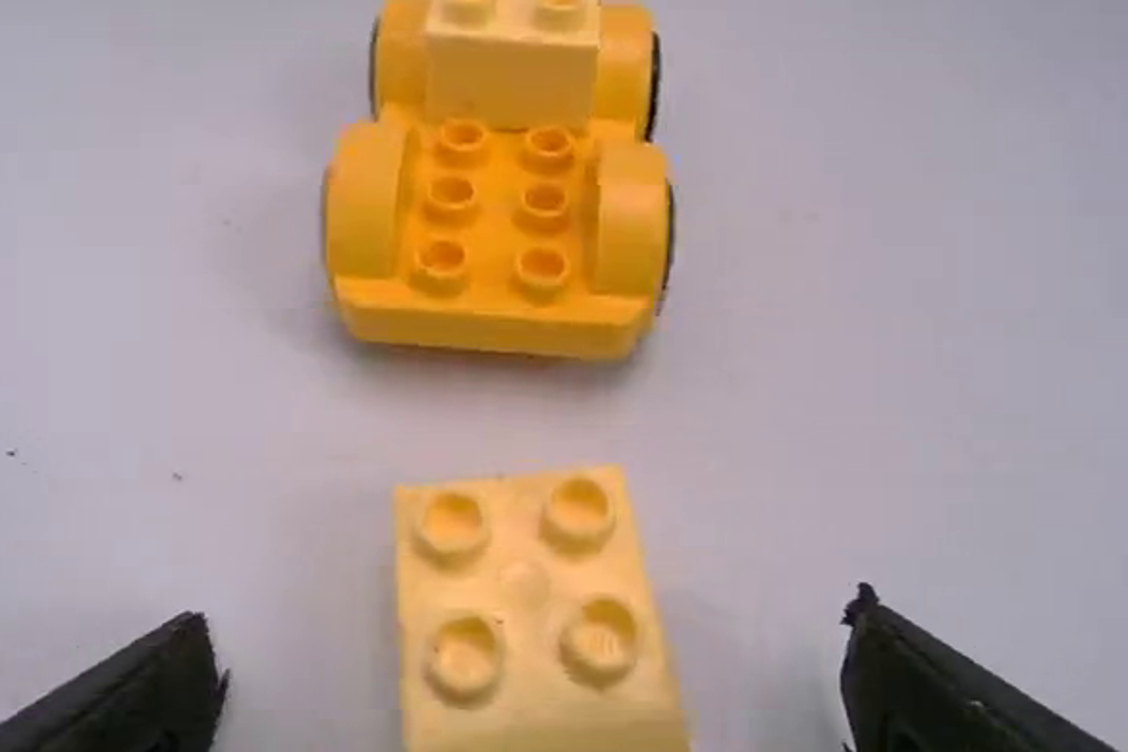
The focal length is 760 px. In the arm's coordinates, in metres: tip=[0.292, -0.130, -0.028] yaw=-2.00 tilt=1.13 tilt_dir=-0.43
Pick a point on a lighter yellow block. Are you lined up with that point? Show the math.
Lighter yellow block: at (511, 53)
Going straight down, the gripper lands at: (531, 650)
Offset right in the picture ≈ -0.003 m
Offset up in the picture ≈ 0.099 m
Picture right, in the arm's axes = (cos(yaw), sin(yaw)) = (cos(-2.00), sin(-2.00)) = (-0.416, -0.909)
Picture up, in the arm's axes = (-sin(yaw), cos(yaw)) = (0.909, -0.416)
Move = offset right × picture right + offset up × picture up = -0.003 × (-0.416, -0.909) + 0.099 × (0.909, -0.416) = (0.091, -0.038) m
Goal = tip + move = (0.292, -0.130) + (0.091, -0.038) = (0.383, -0.168) m
Distance to move = √(0.091² + (-0.038)²) = 0.099 m
Lined up (within 0.02 m)? 0.099 ≥ 0.02, so no
